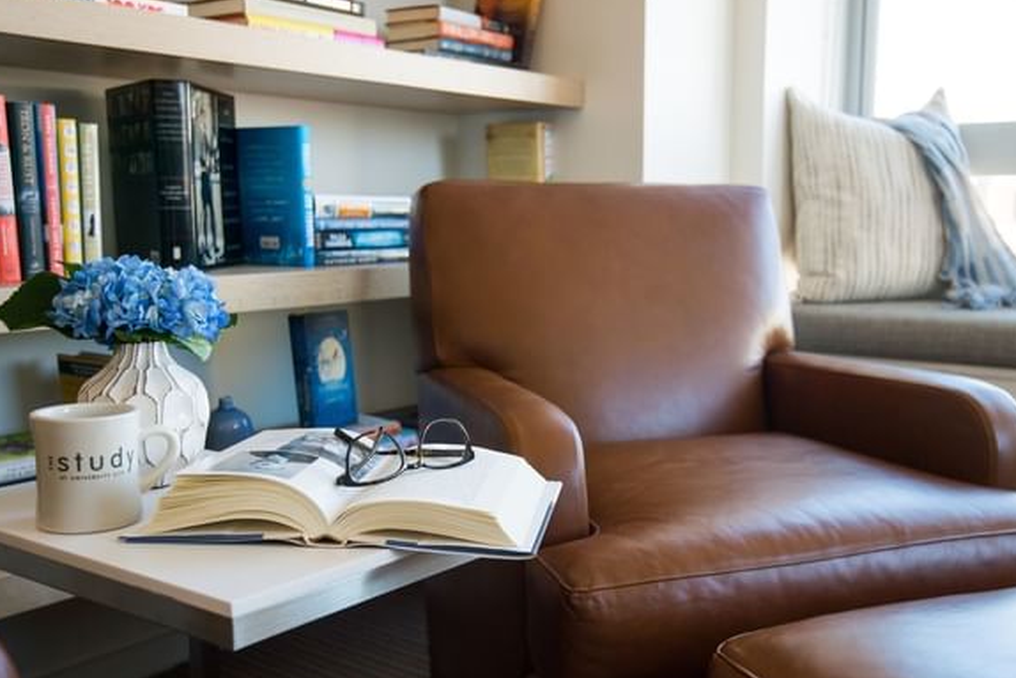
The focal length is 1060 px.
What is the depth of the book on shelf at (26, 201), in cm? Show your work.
Opposite edges: (21, 100), (35, 273)
Real span ~ 24.7 cm
Apparent span = sqrt((35 - 21)**2 + (273 - 100)**2) = 174 px
Depth = focal length * real span / apparent span = 1060 * 24.7 / 174 = 150.5 cm
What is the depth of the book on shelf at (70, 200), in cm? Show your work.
Opposite edges: (67, 118), (73, 264)
Real span ~ 21.6 cm
Apparent span = sqrt((73 - 67)**2 + (264 - 118)**2) = 146 px
Depth = focal length * real span / apparent span = 1060 * 21.6 / 146 = 156.8 cm
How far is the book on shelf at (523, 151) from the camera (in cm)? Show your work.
Opposite edges: (485, 153), (553, 153)
Real span ~ 15.4 cm
Apparent span = 553 - 485 = 68 px
Depth = focal length * real span / apparent span = 1060 * 15.4 / 68 = 240.1 cm
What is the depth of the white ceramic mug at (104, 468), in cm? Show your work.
Opposite edges: (34, 451), (179, 451)
Real span ~ 13.7 cm
Apparent span = 179 - 34 = 145 px
Depth = focal length * real span / apparent span = 1060 * 13.7 / 145 = 100.2 cm
